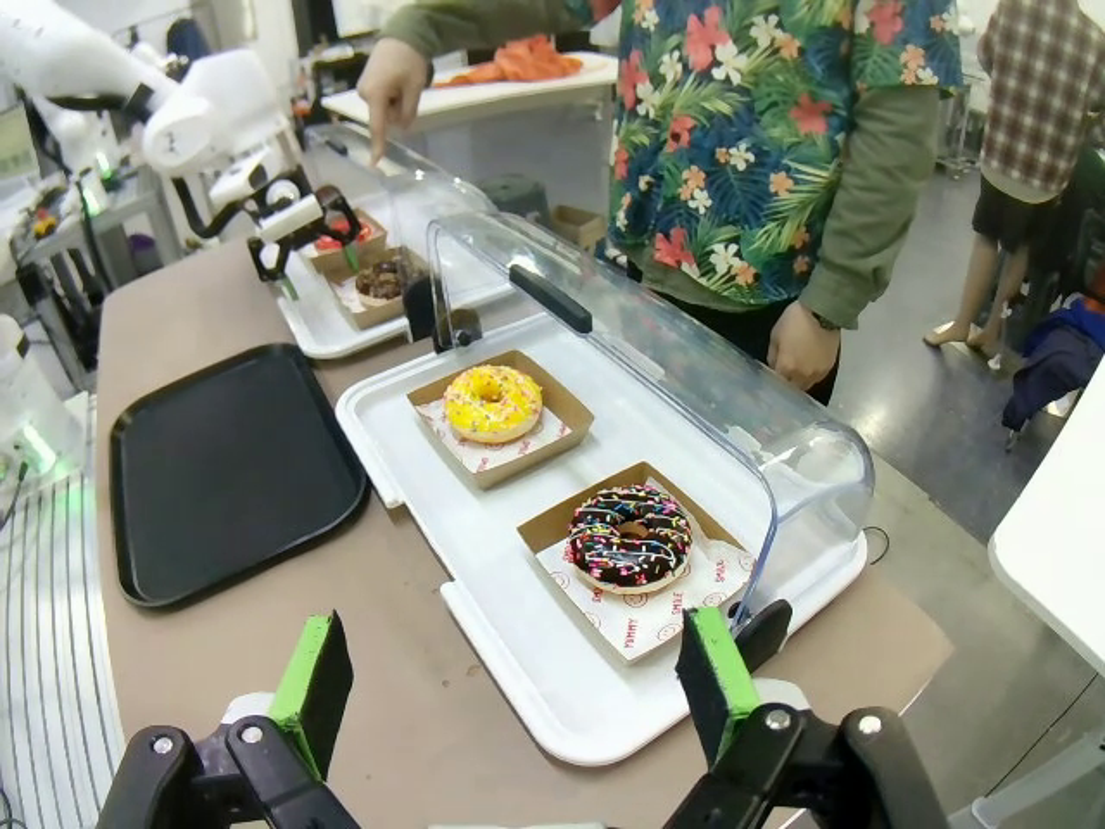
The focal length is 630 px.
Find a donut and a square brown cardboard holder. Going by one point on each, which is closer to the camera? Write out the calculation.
Donut: pixel (631, 534), depth: about 45.8 cm
Square brown cardboard holder: pixel (558, 398), depth: about 61.0 cm
Compare the depths: 45.8 < 61.0
Closer to the camera: donut
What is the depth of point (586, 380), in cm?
66.0
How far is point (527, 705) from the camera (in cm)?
37.7
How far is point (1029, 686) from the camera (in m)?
1.03
